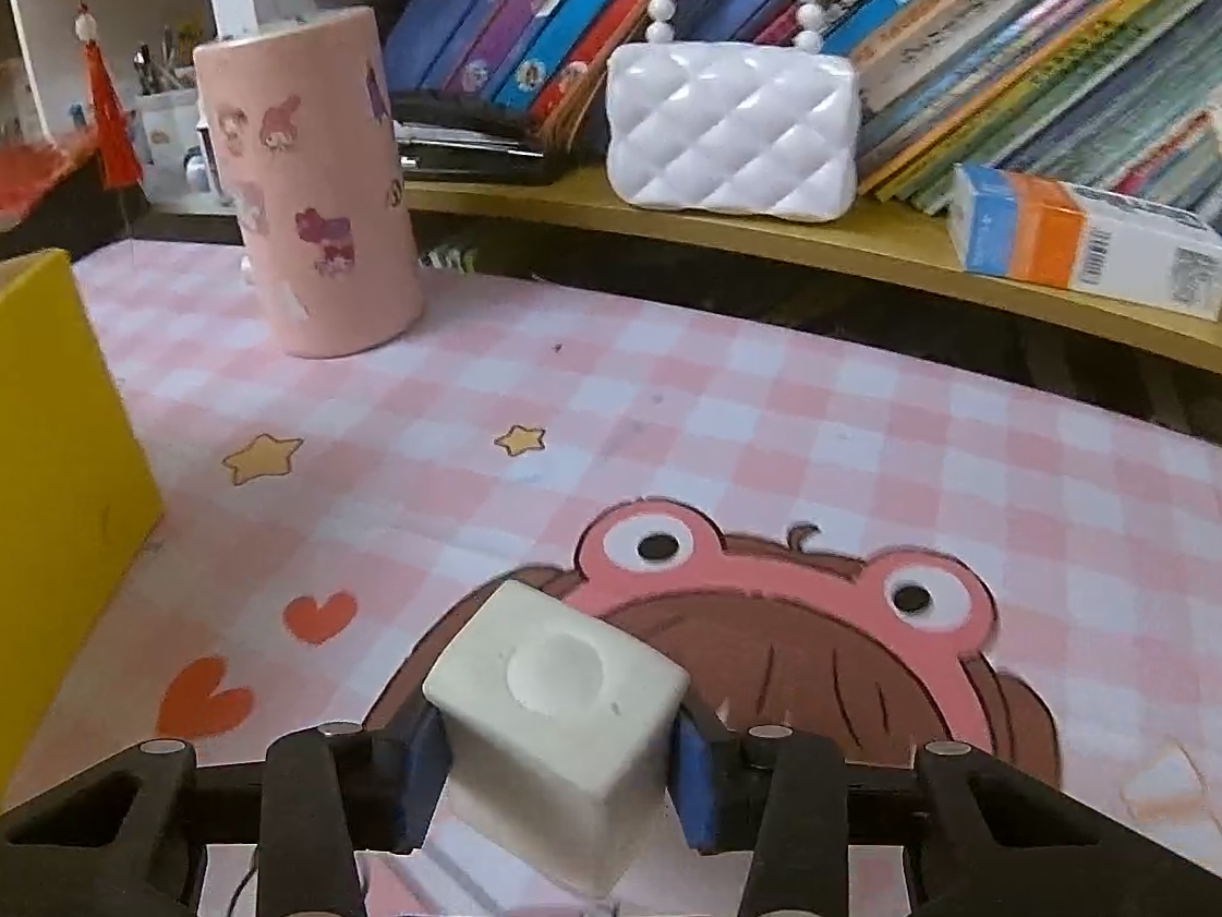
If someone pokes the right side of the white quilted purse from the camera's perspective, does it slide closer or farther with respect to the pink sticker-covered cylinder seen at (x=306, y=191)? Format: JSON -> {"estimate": "closer"}
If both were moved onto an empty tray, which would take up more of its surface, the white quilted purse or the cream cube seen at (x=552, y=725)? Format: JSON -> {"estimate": "the white quilted purse"}
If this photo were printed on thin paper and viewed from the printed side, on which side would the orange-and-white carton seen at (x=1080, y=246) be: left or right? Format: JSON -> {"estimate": "right"}
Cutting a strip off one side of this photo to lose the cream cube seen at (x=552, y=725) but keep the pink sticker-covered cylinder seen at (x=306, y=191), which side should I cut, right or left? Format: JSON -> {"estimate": "right"}
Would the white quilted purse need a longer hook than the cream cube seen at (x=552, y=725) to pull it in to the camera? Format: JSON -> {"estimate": "yes"}
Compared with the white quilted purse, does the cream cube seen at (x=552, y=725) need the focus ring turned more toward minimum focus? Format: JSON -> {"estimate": "yes"}
